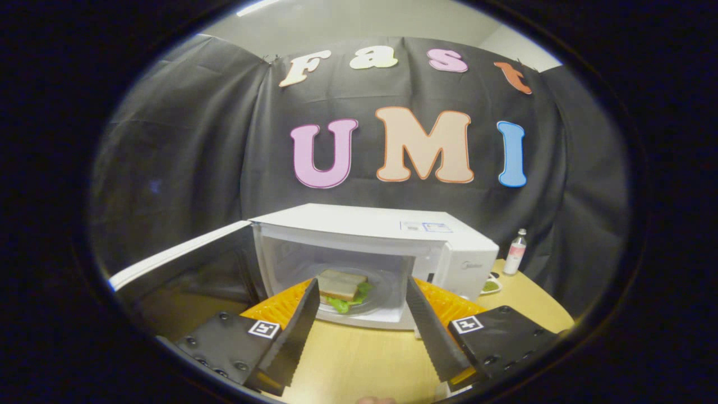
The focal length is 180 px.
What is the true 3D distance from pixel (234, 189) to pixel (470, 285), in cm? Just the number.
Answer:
88.8
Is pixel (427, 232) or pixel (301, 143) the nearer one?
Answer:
pixel (427, 232)
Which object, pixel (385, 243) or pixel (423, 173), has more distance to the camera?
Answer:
pixel (423, 173)
